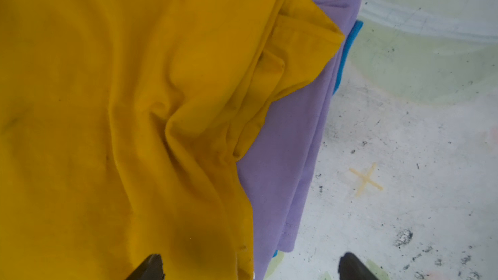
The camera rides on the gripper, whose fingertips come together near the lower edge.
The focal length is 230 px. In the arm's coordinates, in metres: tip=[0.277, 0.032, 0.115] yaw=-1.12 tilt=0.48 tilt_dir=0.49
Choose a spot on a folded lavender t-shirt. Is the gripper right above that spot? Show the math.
Folded lavender t-shirt: pixel (279, 154)
Going straight down, the gripper lands at: (251, 228)
Offset right in the picture ≈ 0.019 m
Offset up in the picture ≈ 0.042 m
Picture right, in the arm's axes = (cos(yaw), sin(yaw)) = (cos(-1.12), sin(-1.12)) = (0.436, -0.900)
Picture up, in the arm's axes = (-sin(yaw), cos(yaw)) = (0.900, 0.436)
Move = offset right × picture right + offset up × picture up = 0.019 × (0.436, -0.900) + 0.042 × (0.900, 0.436) = (0.046, 0.001) m
New position = tip + move = (0.277, 0.032) + (0.046, 0.001) = (0.323, 0.033) m
Distance to move = √(0.046² + 0.001²) = 0.046 m
Lined up (within 0.02 m)? 0.046 ≥ 0.02, so no
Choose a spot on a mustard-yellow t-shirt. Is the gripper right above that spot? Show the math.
Mustard-yellow t-shirt: pixel (77, 120)
Going straight down, the gripper lands at: (251, 228)
Offset right in the picture ≈ -0.090 m
Offset up in the picture ≈ 0.060 m
Picture right, in the arm's axes = (cos(yaw), sin(yaw)) = (cos(-1.12), sin(-1.12)) = (0.436, -0.900)
Picture up, in the arm's axes = (-sin(yaw), cos(yaw)) = (0.900, 0.436)
Move = offset right × picture right + offset up × picture up = -0.090 × (0.436, -0.900) + 0.060 × (0.900, 0.436) = (0.015, 0.107) m
New position = tip + move = (0.277, 0.032) + (0.015, 0.107) = (0.292, 0.139) m
Distance to move = √(0.015² + 0.107²) = 0.108 m
Lined up (within 0.02 m)? 0.108 ≥ 0.02, so no
